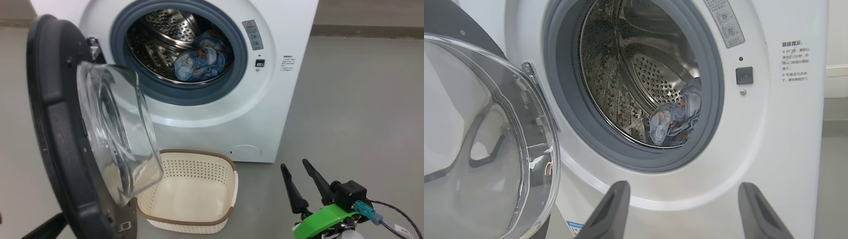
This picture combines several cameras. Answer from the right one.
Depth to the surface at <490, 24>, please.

around 50.7 centimetres

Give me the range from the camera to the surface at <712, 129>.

around 39.9 centimetres

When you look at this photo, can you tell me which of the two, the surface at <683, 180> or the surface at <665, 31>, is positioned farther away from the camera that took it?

the surface at <665, 31>

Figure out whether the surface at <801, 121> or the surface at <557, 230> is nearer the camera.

the surface at <801, 121>

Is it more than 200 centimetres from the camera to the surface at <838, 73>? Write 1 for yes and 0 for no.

0

